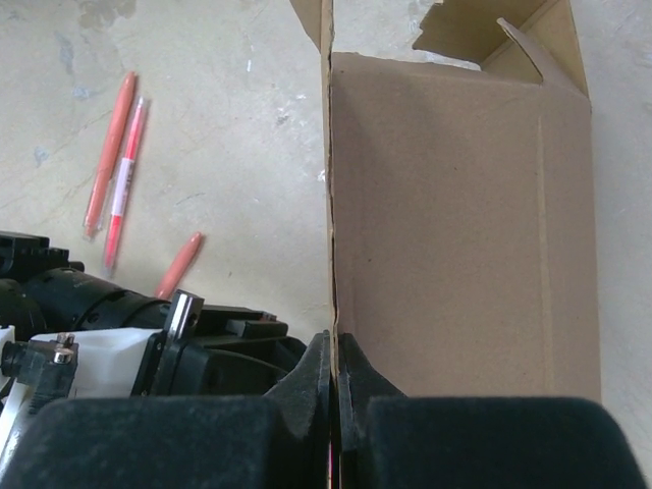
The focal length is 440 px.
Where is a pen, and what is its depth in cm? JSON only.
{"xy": [127, 89], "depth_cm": 37.0}
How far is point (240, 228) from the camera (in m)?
0.350
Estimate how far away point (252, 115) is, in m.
0.348
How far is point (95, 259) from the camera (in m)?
0.383
